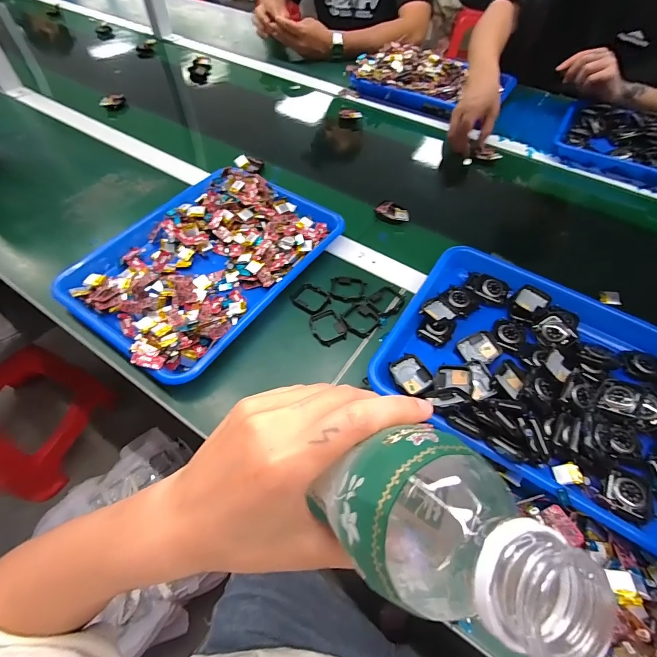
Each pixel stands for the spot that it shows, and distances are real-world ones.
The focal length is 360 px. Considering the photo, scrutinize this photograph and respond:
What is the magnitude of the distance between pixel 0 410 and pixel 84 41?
214.6 cm

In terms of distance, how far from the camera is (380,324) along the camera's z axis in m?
0.446

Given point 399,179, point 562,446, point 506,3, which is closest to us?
point 562,446

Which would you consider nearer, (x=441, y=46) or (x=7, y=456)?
(x=7, y=456)

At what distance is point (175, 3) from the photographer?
1120 millimetres

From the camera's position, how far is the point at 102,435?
113.0 centimetres

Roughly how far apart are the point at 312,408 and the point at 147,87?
9.090ft

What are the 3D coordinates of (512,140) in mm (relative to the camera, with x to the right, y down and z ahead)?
(352, -359, 687)

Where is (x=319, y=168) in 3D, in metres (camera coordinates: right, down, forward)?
(-0.037, -0.670, 1.506)

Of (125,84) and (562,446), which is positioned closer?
(562,446)

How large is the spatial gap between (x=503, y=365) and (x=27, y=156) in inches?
40.66

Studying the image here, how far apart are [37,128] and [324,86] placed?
663 millimetres

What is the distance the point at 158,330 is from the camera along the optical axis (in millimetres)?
408

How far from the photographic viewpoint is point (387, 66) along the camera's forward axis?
2.631 ft

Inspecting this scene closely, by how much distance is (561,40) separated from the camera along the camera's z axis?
816 millimetres

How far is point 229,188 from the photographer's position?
0.551 m

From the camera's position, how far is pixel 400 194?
1.322 metres

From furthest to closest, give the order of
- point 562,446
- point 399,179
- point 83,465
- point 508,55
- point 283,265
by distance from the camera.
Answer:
point 399,179 > point 83,465 > point 508,55 > point 283,265 > point 562,446

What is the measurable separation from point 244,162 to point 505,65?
747 mm

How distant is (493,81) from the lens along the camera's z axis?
629 millimetres

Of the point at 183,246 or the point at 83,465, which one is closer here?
the point at 183,246

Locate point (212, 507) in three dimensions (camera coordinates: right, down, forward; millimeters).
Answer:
(-53, 82, 165)

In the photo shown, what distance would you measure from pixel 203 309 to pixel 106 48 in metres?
2.490
